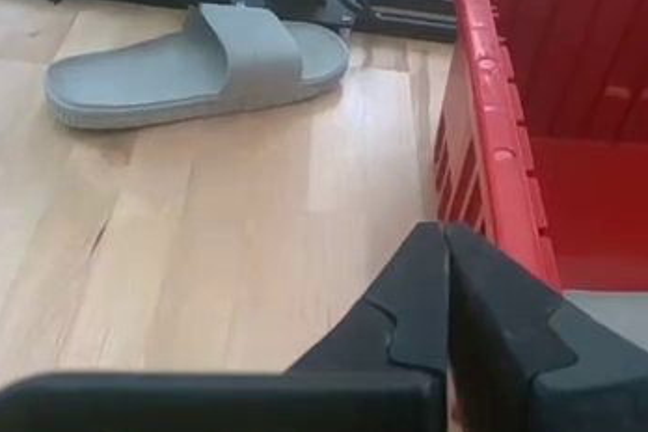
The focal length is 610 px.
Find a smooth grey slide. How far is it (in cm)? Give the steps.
Position in the image: (246, 62)
Edges: (46, 84), (340, 41)
Size in the image = √((340 - 46)² + (84 - 41)²) = 297 px
Actual size ≈ 25.8 cm
Depth = focal length · actual size / size in the image = 610 · 25.8 / 297 = 53.0 cm
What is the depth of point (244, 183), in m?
0.484
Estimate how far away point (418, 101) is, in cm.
59.2
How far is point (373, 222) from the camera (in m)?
0.481
